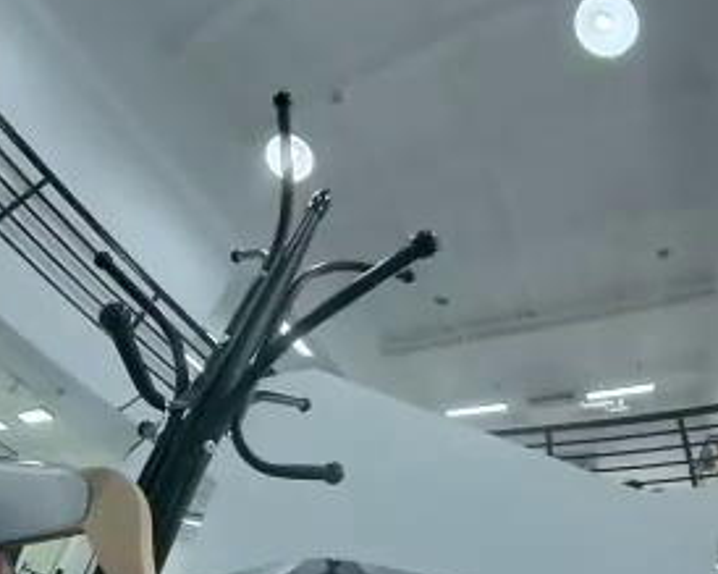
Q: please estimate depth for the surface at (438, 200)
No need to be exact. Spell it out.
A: Four hundred eighty-nine centimetres.
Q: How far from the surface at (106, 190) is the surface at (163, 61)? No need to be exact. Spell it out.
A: One hundred seventy-two centimetres.
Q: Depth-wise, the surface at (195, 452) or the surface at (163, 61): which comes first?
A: The surface at (195, 452).
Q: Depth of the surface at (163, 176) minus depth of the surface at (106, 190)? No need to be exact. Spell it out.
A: Eighty centimetres.
